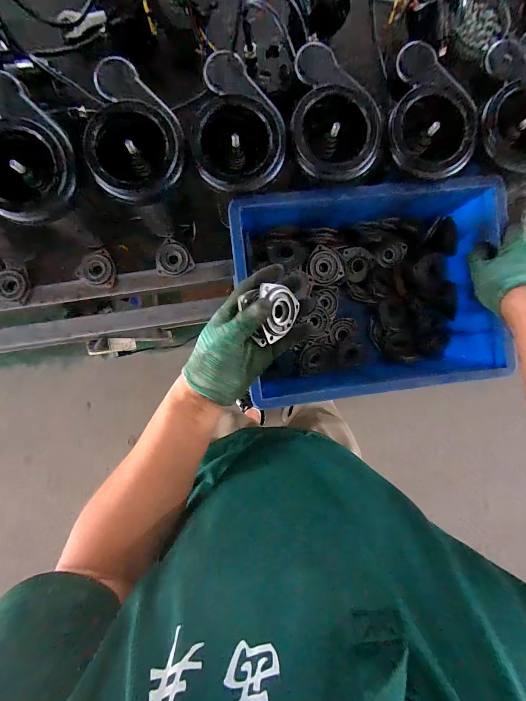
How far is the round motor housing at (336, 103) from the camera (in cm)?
39.4
